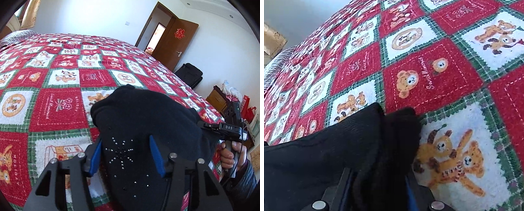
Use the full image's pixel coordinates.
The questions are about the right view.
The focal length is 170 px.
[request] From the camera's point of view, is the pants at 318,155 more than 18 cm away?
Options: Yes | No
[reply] No
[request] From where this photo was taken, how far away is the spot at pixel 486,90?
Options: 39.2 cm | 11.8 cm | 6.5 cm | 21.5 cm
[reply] 11.8 cm
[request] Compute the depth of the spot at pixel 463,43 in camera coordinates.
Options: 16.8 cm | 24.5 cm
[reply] 16.8 cm
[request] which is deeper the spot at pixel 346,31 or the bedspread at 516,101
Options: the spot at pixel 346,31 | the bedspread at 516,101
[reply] the spot at pixel 346,31
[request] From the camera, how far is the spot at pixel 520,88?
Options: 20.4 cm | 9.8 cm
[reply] 9.8 cm
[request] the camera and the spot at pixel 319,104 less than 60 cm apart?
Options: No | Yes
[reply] Yes
